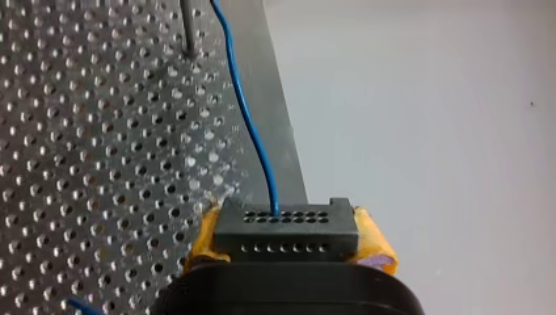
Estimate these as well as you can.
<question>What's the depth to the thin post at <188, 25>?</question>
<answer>0.308 meters</answer>
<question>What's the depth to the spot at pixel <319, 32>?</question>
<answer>0.380 meters</answer>
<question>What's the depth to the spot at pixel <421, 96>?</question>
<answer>0.384 meters</answer>
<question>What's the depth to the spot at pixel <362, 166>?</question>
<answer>0.360 meters</answer>
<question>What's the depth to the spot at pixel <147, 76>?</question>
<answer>0.344 meters</answer>
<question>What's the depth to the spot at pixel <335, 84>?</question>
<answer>0.370 meters</answer>
